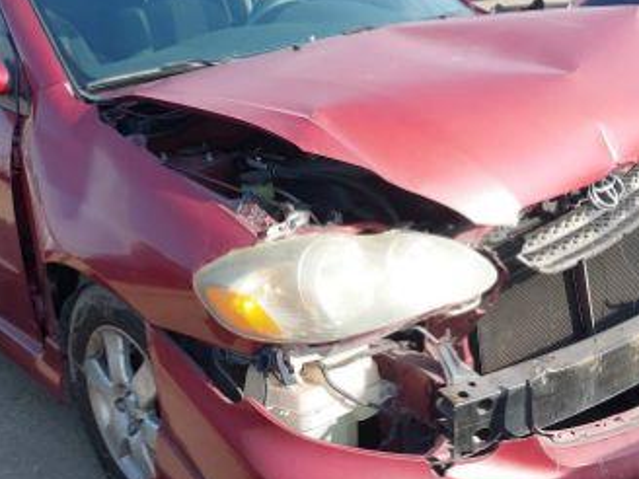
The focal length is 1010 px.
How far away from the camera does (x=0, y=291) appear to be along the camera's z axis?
329 centimetres

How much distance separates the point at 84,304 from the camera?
2723mm

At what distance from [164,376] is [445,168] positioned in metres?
0.79

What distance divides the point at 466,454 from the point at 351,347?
1.05 ft

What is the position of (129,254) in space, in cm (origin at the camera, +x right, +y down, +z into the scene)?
(-45, 3, 240)

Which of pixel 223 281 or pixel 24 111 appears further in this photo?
pixel 24 111

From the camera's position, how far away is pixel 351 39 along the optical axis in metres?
2.99

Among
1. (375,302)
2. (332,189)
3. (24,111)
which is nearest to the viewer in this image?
(375,302)

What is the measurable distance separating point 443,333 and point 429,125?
457 mm

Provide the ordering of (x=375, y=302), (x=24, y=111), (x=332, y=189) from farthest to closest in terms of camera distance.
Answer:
1. (x=24, y=111)
2. (x=332, y=189)
3. (x=375, y=302)

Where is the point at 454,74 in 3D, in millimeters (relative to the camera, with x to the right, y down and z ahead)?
(328, -401, 2510)

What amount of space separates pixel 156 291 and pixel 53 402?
4.94 feet

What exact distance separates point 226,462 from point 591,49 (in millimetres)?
1378

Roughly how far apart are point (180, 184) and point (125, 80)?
27.8 inches

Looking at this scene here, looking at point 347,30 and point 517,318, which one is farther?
point 347,30

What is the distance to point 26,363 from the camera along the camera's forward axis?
3220 mm

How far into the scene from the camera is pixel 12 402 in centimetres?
365

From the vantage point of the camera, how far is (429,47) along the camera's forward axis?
280 cm

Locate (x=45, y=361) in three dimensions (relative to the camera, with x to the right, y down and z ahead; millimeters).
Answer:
(-855, 380, 3118)

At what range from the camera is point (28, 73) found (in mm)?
2909

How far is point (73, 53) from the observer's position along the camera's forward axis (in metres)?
2.96

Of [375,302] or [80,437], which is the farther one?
[80,437]

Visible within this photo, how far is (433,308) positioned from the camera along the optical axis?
6.85 feet
